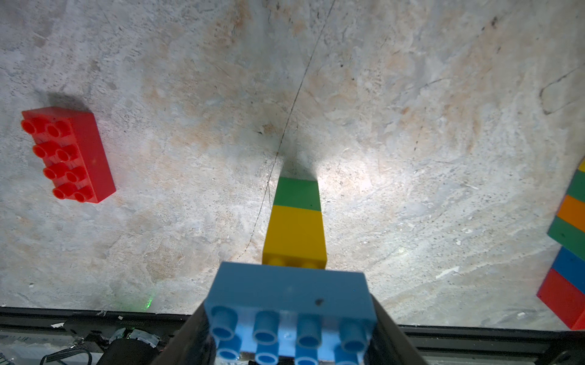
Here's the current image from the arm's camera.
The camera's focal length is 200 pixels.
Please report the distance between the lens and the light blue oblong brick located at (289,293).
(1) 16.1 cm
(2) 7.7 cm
2
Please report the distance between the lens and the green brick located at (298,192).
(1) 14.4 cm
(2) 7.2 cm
1
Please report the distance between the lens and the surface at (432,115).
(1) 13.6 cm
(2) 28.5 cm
1
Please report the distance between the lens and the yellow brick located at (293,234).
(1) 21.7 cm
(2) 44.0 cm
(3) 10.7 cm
3
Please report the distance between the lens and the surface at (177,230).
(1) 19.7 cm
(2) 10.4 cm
1
